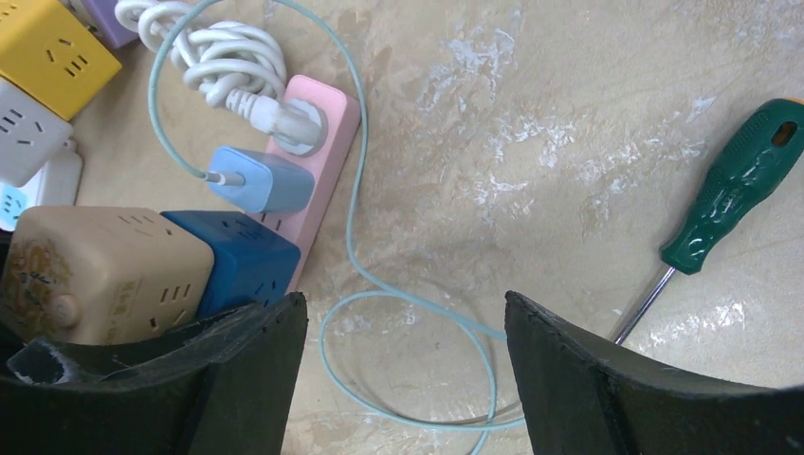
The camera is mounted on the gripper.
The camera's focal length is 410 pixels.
Would you disagree or agree that, from the camera's view, the dark blue cube at (242, 256) is not on the gripper's left?
disagree
Ranking the objects by how close they appear to the image's bottom edge, closest first, does the dark blue cube at (242, 256) rank above the green screwdriver at (735, 180)?
yes
Spin the picture a full turn in its own plane. Which side of the dark blue cube at (242, 256) is the green screwdriver at (735, 180) on then, left or right?
right
Which side should I shove the green screwdriver at (735, 180) from, right or left, so it slides out of the frame across the more distant side edge?
right
